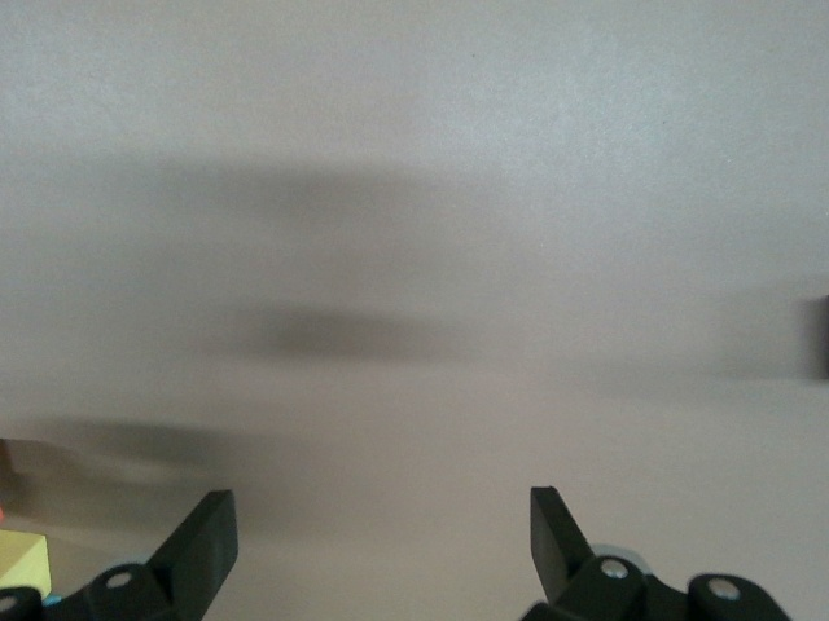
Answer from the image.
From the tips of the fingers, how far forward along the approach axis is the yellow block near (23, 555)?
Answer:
20.8 centimetres.
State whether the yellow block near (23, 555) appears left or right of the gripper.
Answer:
Left.
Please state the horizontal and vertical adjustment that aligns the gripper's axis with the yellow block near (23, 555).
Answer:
Left 29.2 centimetres and down 15.4 centimetres.
